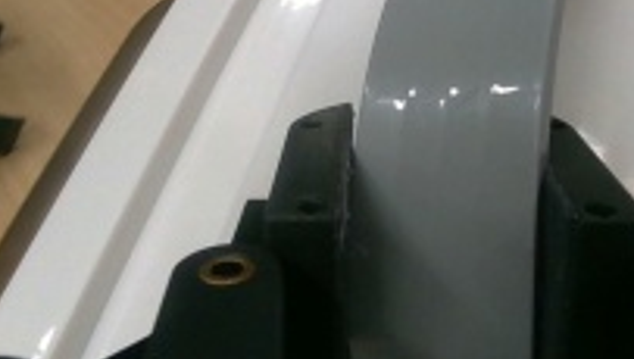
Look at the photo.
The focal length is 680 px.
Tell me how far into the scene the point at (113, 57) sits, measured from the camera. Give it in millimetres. 422
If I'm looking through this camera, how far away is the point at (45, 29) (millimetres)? 451
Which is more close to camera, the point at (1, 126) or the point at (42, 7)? point at (1, 126)
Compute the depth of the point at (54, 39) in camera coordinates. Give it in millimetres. 444
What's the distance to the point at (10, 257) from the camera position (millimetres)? 346
